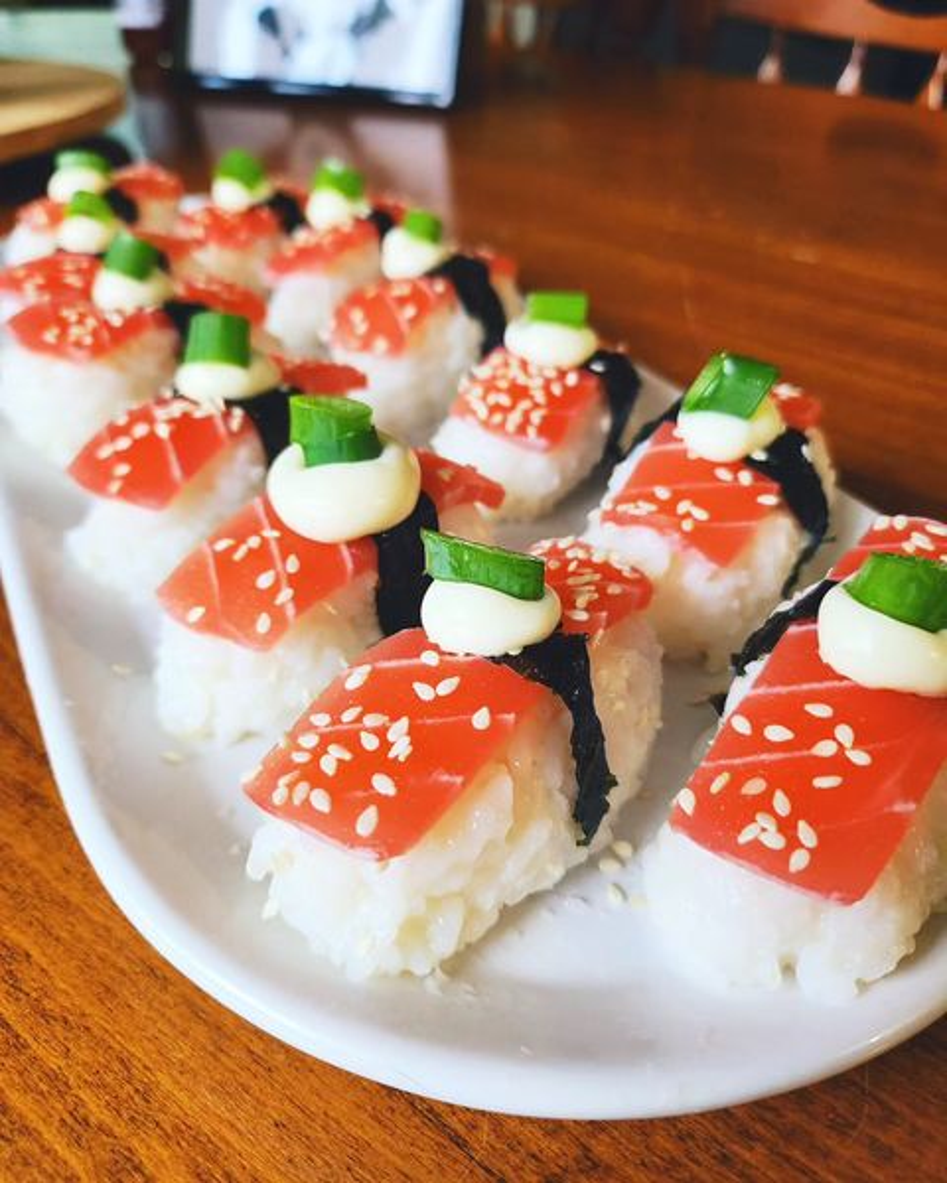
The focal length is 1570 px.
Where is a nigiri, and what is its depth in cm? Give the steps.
Position in the image: (306, 574)
Endpoints: (168, 728), (413, 452)
Size in pixels = sqrt((413 - 168)**2 + (728 - 452)**2) = 369 px
Physical size ~ 4.5 cm
Depth = focal length * physical size / size in pixels = 1570 * 4.5 / 369 = 19.1 cm
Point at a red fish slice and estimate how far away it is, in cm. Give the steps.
Position in the image: (393, 744)
Endpoints: (275, 815), (511, 673)
Size in pixels = sqrt((511 - 275)**2 + (815 - 673)**2) = 275 px
Physical size ~ 2.8 cm
Depth = focal length * physical size / size in pixels = 1570 * 2.8 / 275 = 16.0 cm
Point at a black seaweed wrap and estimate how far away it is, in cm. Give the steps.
Position in the image: (586, 724)
Endpoints: (549, 637), (594, 835)
Size in pixels = sqrt((594 - 549)**2 + (835 - 637)**2) = 203 px
Physical size ~ 2.2 cm
Depth = focal length * physical size / size in pixels = 1570 * 2.2 / 203 = 17.0 cm
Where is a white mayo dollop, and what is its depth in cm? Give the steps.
Position in the image: (344, 493)
Endpoints: (269, 497), (419, 486)
Size in pixels = sqrt((419 - 269)**2 + (497 - 486)**2) = 150 px
Physical size ~ 1.8 cm
Depth = focal length * physical size / size in pixels = 1570 * 1.8 / 150 = 18.8 cm
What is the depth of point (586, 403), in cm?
23.1
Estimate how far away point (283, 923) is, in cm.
16.1
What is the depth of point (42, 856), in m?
0.176
